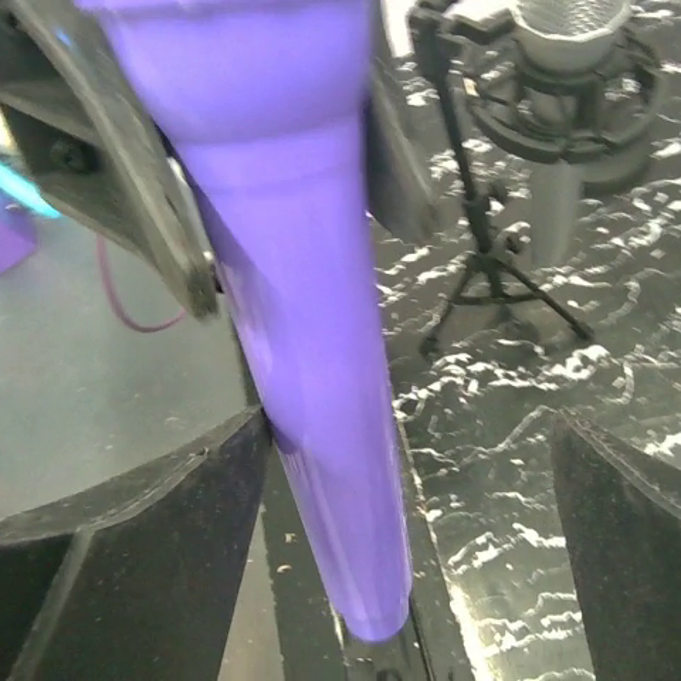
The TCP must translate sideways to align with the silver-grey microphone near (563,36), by 6 cm right.
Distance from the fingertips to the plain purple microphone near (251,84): 9 cm.
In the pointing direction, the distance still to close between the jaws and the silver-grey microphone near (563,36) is 16 cm.
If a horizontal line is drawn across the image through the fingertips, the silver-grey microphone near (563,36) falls above it.
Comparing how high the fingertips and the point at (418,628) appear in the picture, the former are higher.
